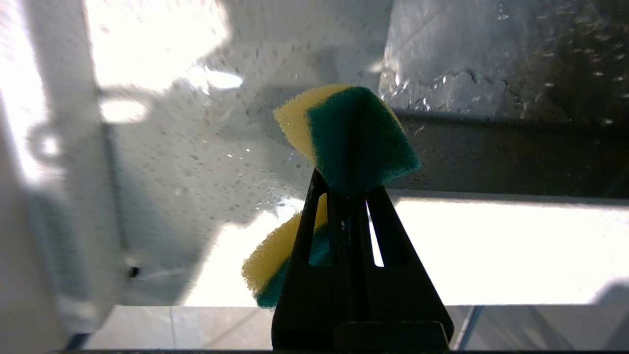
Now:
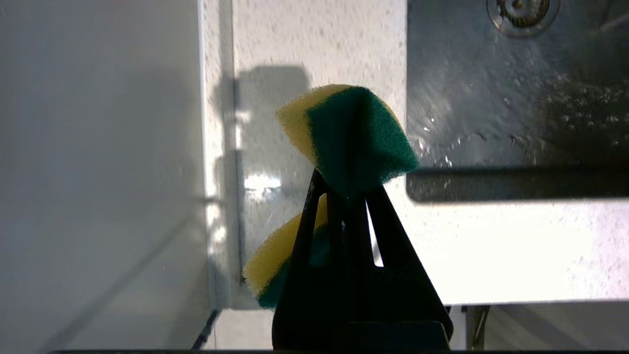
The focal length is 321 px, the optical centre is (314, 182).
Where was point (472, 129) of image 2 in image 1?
[463, 66]
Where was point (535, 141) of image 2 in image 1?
[530, 91]
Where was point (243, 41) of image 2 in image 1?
out of view
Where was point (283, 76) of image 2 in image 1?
out of view
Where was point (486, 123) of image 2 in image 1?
[480, 60]
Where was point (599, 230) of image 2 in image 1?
[582, 236]
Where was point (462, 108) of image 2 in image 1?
[457, 36]
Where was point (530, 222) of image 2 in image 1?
[509, 224]
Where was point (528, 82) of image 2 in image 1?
[545, 10]
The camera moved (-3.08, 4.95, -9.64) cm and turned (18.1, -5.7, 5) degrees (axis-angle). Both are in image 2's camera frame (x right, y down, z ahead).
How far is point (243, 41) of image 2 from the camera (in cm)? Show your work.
Same point in image 1: out of view, so can't triangulate
Depth by eye ≈ 28.1 cm
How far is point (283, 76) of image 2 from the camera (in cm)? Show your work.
Same point in image 1: out of view, so can't triangulate
Depth by eye ≈ 28.6 cm
